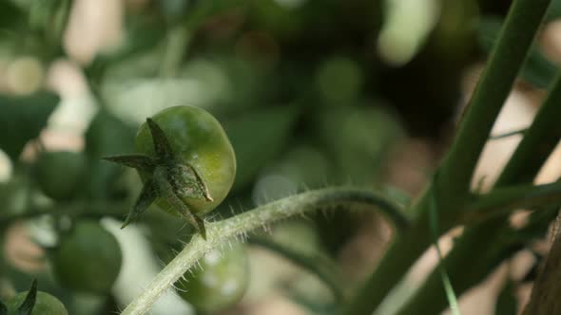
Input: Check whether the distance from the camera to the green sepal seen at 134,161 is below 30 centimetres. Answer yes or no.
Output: yes
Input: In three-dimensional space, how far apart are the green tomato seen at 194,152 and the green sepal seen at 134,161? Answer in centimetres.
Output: 1.4 centimetres
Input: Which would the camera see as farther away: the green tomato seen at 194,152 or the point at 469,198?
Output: the point at 469,198
